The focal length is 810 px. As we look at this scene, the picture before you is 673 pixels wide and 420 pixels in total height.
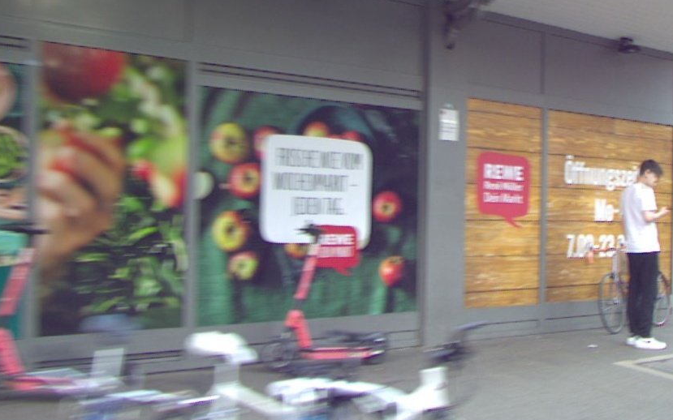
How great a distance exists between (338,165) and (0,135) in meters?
2.85

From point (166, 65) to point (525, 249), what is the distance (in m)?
4.34

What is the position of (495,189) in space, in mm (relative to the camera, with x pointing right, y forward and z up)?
(1711, 8520, 212)

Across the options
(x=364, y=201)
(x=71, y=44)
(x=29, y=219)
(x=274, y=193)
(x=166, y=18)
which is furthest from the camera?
(x=364, y=201)

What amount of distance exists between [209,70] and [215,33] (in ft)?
1.02

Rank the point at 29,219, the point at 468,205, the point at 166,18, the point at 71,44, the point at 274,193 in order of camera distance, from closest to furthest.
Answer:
the point at 29,219 < the point at 71,44 < the point at 166,18 < the point at 274,193 < the point at 468,205

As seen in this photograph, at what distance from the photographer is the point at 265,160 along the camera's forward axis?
7.13m

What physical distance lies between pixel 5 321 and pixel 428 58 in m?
4.45

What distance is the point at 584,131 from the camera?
9275 millimetres

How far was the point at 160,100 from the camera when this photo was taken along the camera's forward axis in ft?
21.8

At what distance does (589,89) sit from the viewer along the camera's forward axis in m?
9.27

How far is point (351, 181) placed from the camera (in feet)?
24.8

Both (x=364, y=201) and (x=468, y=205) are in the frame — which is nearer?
(x=364, y=201)

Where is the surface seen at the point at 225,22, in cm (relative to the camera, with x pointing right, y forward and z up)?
(-93, 691, 153)

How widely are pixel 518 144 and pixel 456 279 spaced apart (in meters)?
1.68

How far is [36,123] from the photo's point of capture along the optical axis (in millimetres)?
6138

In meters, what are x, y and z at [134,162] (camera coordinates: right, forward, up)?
(-1.58, 6.51, 0.36)

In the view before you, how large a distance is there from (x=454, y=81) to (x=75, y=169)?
375 cm

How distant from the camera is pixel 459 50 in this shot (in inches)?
319

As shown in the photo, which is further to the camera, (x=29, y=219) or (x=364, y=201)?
(x=364, y=201)

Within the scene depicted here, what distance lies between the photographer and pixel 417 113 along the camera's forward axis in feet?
26.1

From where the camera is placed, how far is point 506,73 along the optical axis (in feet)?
28.1

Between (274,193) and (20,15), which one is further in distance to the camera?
(274,193)
